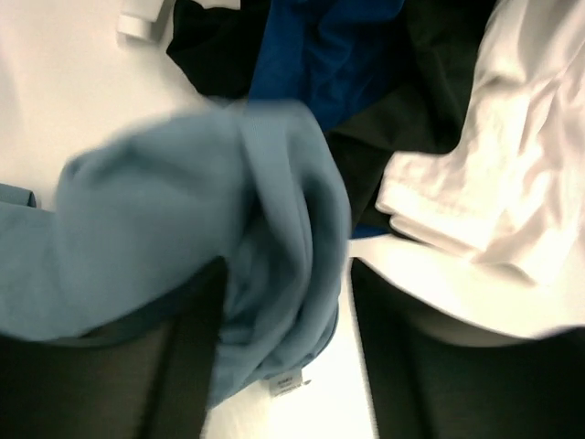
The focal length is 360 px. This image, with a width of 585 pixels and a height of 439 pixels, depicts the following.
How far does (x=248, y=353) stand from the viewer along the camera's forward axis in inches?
6.65

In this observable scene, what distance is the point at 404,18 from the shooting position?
241 mm

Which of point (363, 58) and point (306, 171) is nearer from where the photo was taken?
point (306, 171)

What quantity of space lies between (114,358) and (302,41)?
9.86 inches

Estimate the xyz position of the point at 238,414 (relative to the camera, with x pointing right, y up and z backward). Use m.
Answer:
(-0.037, -0.128, -0.237)

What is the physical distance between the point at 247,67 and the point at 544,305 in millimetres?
315

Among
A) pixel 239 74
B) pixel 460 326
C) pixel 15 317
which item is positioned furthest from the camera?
pixel 239 74

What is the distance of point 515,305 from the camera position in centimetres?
29.8

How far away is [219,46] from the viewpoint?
0.848 ft

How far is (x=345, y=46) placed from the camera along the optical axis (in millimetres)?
264

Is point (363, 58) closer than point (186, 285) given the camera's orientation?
No

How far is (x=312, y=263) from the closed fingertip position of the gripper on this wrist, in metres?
0.015

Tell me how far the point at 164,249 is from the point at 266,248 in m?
0.050

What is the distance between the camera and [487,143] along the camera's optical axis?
0.939 ft

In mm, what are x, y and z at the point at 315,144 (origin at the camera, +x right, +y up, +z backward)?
(9, 33, -153)

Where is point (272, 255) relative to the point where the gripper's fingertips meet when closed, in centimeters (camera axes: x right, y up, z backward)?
(-0.8, 0.4, -1.4)

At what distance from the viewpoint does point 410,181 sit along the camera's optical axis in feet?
0.915

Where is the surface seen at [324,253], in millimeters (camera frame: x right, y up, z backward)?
(14, -14, -159)

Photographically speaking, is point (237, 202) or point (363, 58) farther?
point (363, 58)

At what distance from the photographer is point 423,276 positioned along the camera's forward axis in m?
0.291

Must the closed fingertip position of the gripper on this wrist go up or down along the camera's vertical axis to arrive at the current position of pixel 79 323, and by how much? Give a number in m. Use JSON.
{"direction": "down", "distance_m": 0.035}

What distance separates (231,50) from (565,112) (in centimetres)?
30.6

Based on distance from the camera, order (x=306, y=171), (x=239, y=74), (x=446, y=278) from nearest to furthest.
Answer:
(x=306, y=171) < (x=239, y=74) < (x=446, y=278)

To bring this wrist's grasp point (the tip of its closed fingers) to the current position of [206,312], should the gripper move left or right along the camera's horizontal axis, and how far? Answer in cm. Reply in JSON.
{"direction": "left", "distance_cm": 2.6}

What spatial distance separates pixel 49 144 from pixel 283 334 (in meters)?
0.243

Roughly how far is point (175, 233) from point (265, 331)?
0.062 m

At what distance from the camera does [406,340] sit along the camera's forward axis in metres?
0.077
